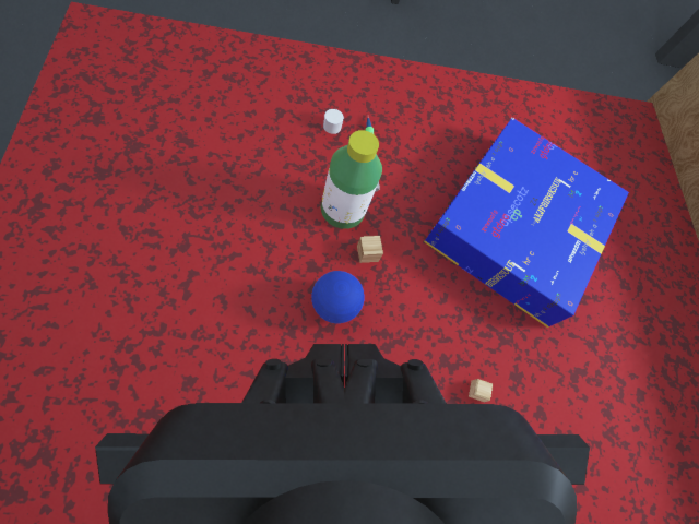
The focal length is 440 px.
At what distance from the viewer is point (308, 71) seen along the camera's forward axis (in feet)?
2.083

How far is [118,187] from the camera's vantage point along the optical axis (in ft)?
1.674

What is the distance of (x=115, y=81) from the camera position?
1.867 feet

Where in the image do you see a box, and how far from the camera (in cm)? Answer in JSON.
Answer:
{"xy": [530, 224], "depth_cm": 53.0}

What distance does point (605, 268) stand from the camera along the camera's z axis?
587 millimetres

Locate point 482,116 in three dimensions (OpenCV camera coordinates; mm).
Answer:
(200, -219, 660)

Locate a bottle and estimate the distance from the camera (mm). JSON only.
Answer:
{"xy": [352, 180], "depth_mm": 455}

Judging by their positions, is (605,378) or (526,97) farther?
(526,97)

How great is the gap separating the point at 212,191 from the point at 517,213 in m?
0.370

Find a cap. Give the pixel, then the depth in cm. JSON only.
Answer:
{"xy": [333, 121], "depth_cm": 58.0}

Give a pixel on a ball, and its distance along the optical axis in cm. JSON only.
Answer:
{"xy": [338, 297], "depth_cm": 44.5}

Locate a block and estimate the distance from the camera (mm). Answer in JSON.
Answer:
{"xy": [369, 249], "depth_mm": 509}

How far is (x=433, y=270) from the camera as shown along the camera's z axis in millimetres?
539

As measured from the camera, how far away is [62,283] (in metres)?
0.456

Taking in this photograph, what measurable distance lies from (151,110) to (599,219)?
0.584m

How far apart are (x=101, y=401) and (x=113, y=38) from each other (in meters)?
0.478

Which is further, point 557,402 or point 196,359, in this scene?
point 557,402

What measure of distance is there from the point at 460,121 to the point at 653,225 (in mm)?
316

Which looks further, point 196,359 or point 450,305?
point 450,305

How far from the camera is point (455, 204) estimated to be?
0.522 m

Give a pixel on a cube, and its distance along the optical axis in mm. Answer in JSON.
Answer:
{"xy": [481, 390], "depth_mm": 470}

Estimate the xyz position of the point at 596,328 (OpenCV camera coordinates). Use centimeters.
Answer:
(30.8, 8.2, 54.7)

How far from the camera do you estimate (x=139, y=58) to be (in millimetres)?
591
